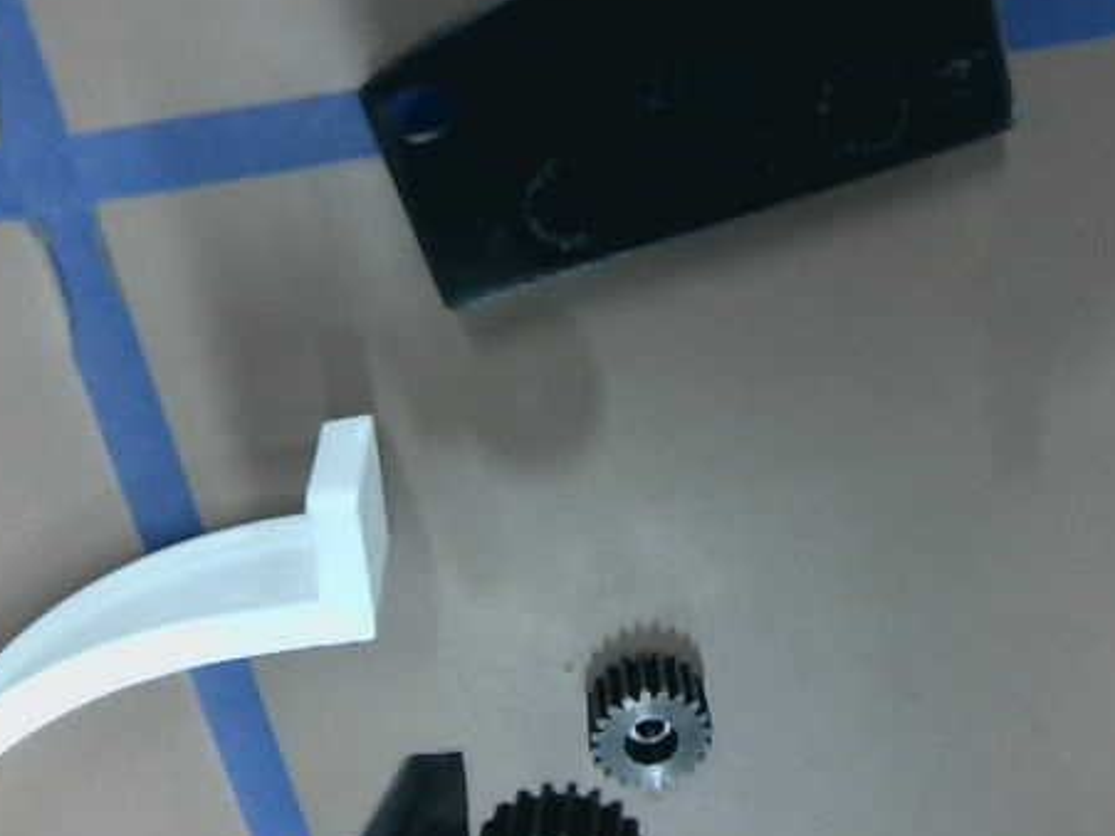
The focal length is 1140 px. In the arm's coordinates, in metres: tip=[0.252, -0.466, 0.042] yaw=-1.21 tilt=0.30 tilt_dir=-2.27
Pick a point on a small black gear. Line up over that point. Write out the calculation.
Small black gear: at (651, 733)
Going straight down, the gripper lands at: (751, 591)
Offset right in the picture ≈ -0.019 m
Offset up in the picture ≈ -0.025 m
Picture right, in the arm's axes = (cos(yaw), sin(yaw)) = (cos(-1.21), sin(-1.21)) = (0.353, -0.936)
Picture up, in the arm's axes = (-sin(yaw), cos(yaw)) = (0.936, 0.353)
Move = offset right × picture right + offset up × picture up = -0.019 × (0.353, -0.936) + (-0.025) × (0.936, 0.353) = (-0.030, 0.009) m
Goal = tip + move = (0.252, -0.466) + (-0.030, 0.009) = (0.222, -0.457) m
Distance to move = √((-0.030)² + 0.009²) = 0.031 m
Lined up to begin with (within 0.02 m)? 0.031 ≥ 0.02, so no
